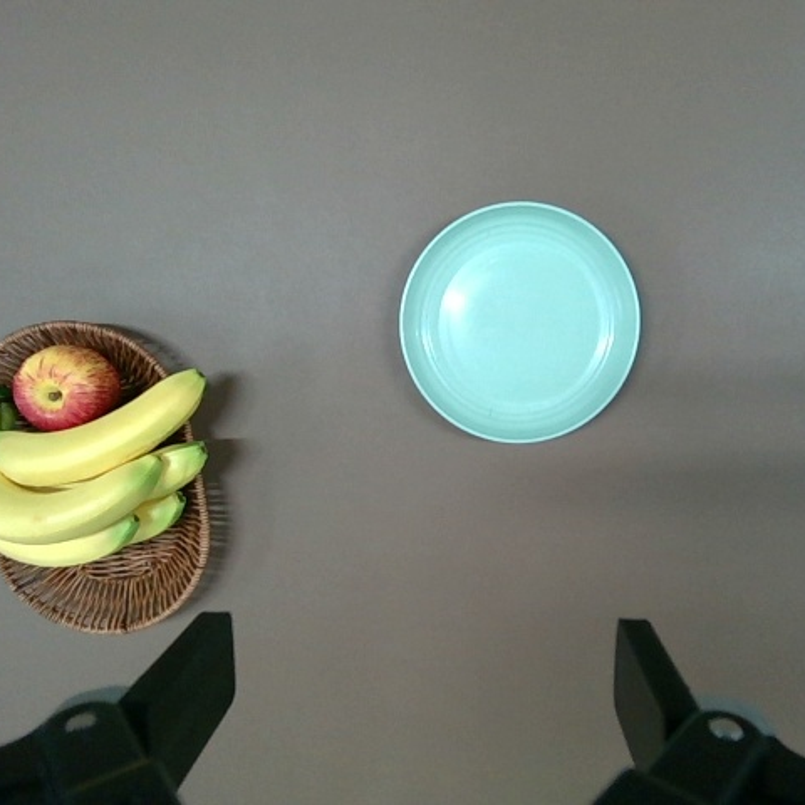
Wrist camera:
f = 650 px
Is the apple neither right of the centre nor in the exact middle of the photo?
Yes
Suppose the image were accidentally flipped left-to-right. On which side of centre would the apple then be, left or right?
Right
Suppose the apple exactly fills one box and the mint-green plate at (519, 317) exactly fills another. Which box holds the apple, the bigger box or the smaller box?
The smaller box
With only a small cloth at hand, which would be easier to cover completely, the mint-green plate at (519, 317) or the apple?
The apple
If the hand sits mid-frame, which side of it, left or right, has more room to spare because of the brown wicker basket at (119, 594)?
Right
